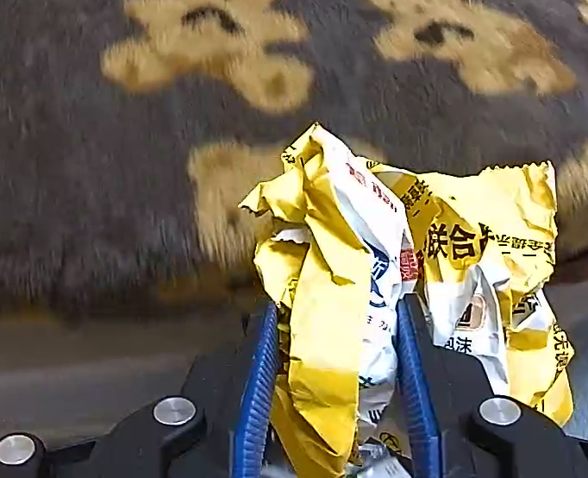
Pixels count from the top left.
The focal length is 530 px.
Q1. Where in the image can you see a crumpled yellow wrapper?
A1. (408, 261)

